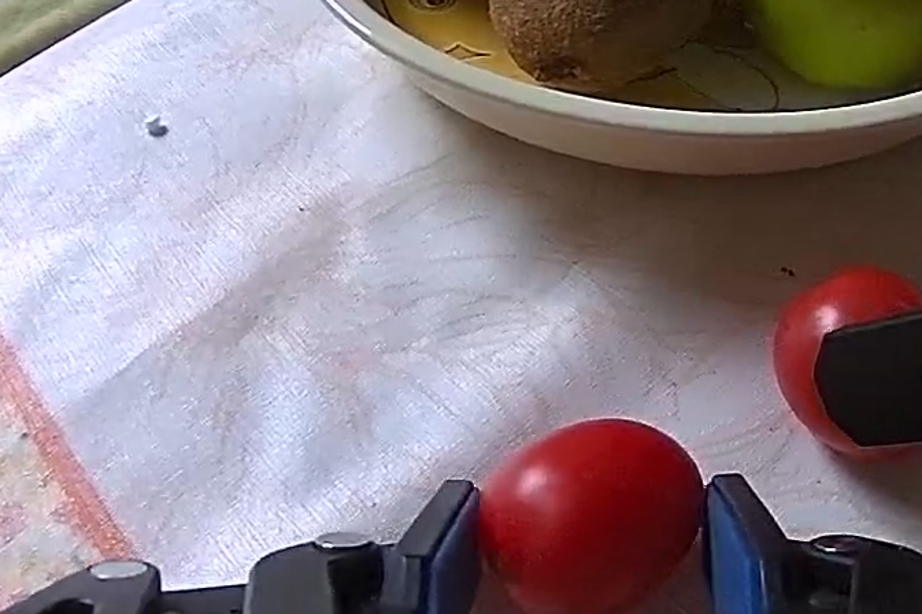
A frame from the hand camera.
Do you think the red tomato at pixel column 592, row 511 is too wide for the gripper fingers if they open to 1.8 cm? Yes.
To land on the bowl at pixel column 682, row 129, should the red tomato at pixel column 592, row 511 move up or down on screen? Up.
